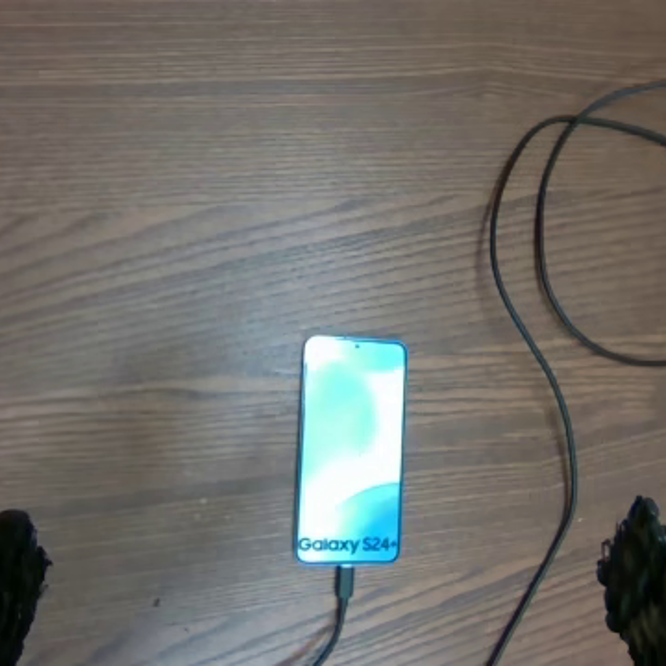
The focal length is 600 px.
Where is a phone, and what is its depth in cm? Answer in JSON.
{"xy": [354, 367], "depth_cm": 43.2}
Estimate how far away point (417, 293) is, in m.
0.455
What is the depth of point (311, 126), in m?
0.449
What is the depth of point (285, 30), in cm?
45.1
